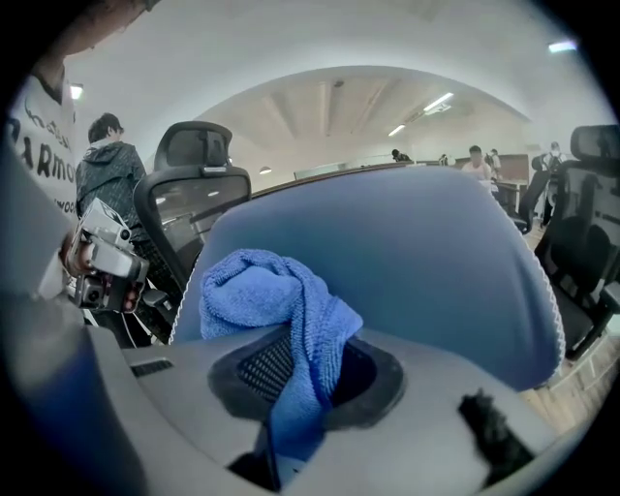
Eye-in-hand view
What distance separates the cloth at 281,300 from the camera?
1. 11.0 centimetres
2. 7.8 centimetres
2

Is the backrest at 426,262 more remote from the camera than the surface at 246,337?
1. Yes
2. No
1

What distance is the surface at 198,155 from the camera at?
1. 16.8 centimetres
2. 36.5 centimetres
2

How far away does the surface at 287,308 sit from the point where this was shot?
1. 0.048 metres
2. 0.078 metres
2

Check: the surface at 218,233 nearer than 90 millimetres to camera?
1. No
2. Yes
1

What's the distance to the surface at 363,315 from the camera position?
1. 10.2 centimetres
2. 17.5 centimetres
1

